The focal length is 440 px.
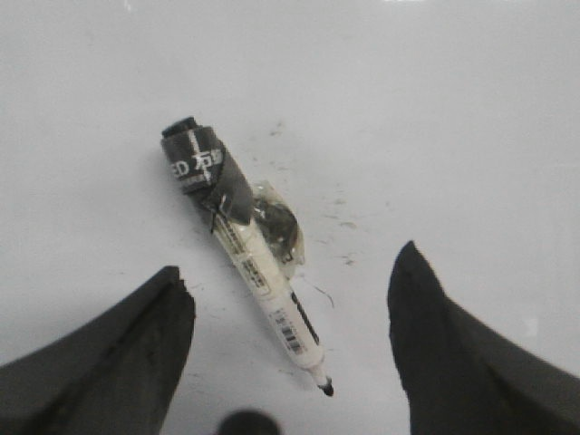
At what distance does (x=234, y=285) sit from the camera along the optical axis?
0.206m

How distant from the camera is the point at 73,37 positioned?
0.167 metres

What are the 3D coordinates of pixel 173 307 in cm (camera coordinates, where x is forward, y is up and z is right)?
(10.6, -2.6, -2.8)

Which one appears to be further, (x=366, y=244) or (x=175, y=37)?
(x=366, y=244)

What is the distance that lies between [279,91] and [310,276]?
0.276 feet

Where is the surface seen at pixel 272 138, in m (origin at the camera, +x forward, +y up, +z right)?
(0.177, 0.024, -0.007)

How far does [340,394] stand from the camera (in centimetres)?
22.7

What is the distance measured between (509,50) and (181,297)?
13.8 cm

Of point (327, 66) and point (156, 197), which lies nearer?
point (327, 66)

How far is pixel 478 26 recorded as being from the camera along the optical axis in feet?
0.511

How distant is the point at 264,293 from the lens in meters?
0.178

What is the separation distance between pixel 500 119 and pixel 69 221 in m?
0.184

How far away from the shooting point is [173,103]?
0.573 feet

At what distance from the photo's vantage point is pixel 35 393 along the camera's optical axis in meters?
0.063

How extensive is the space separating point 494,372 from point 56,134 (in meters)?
0.178

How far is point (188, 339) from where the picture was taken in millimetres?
119

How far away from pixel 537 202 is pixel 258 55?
0.125 meters

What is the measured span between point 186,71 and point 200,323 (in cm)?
11.8

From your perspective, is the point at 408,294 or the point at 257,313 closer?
the point at 408,294

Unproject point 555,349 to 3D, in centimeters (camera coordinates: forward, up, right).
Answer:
(20.8, -7.1, 12.3)

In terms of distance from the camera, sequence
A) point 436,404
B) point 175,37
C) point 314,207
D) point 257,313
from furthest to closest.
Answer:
point 257,313, point 314,207, point 175,37, point 436,404

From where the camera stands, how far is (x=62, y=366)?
0.231 feet

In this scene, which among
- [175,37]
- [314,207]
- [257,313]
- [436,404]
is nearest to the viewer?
[436,404]
